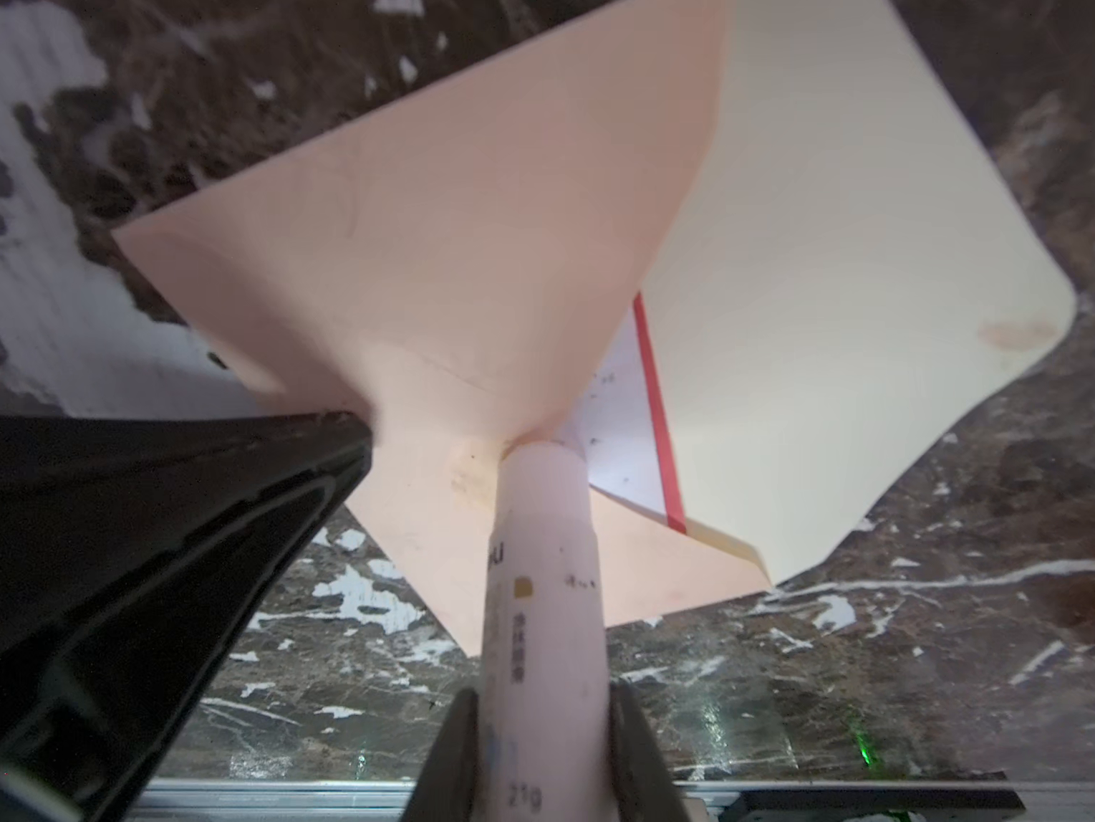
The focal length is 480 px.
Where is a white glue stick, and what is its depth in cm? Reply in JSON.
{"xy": [544, 701], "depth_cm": 7.9}
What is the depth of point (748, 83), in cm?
8.0
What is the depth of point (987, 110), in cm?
8.3
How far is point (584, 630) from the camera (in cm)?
8.9
